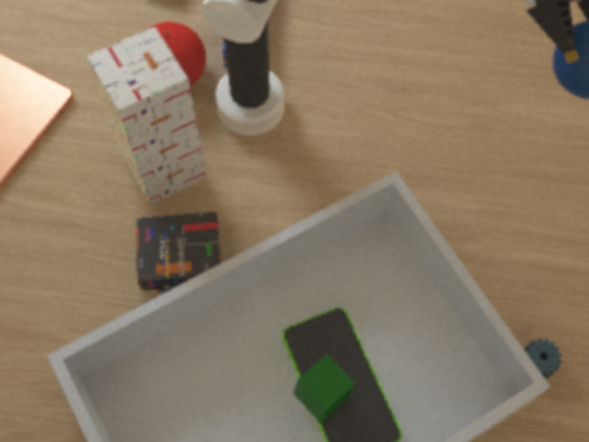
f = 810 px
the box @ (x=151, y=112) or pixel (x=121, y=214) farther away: pixel (x=121, y=214)
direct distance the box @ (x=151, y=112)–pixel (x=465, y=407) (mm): 419
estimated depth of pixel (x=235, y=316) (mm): 845
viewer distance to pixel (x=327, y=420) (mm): 794
